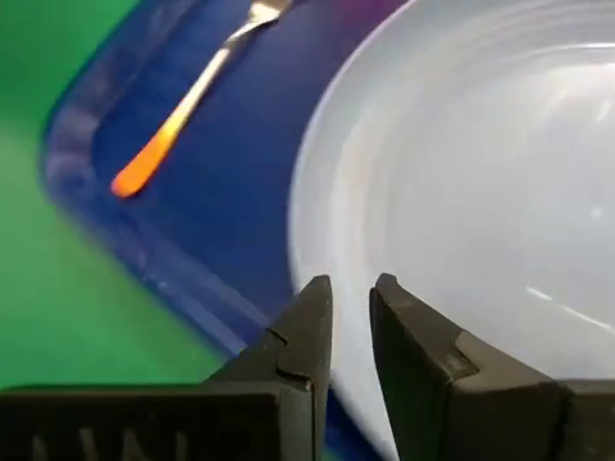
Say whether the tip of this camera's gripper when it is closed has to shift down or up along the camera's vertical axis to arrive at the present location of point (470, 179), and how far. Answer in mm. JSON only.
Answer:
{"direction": "up", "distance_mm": 42}

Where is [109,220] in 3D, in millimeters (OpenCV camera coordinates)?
(-124, -6, 265)

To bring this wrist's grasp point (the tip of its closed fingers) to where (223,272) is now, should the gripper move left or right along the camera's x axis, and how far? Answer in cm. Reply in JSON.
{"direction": "left", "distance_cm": 5.9}

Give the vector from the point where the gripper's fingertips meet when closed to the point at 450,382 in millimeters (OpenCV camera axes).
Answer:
(7, 4, -49)

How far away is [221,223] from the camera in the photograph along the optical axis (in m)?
0.24

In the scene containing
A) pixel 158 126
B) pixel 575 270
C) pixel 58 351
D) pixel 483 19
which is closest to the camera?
pixel 575 270

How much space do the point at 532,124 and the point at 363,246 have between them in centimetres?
10.3

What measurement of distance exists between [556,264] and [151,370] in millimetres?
206

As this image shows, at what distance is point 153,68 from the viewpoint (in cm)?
30.2

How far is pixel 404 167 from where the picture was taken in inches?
8.42

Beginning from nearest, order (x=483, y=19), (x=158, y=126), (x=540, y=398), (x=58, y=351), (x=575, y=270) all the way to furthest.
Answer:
(x=540, y=398) → (x=575, y=270) → (x=483, y=19) → (x=58, y=351) → (x=158, y=126)

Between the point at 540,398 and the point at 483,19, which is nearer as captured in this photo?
the point at 540,398

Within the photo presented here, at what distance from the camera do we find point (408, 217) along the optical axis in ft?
0.67

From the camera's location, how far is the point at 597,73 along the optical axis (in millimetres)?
198

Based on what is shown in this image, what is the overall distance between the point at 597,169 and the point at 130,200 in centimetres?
25.8

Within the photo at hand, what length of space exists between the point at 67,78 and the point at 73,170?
0.10m

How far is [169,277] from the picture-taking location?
0.24 meters

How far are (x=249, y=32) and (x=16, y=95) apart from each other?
0.692 ft

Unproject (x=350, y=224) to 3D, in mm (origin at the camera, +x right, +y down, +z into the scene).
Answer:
(21, -3, 203)

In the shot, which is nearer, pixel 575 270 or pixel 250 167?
pixel 575 270

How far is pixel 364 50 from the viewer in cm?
22.4

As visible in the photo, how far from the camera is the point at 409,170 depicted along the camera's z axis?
21.2 cm

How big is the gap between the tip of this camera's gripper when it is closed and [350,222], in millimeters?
98

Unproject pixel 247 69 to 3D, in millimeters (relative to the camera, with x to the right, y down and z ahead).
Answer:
(-39, -106, 274)

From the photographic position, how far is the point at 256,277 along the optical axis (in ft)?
0.73

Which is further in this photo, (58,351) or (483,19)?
(58,351)

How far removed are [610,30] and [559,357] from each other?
16.3 centimetres
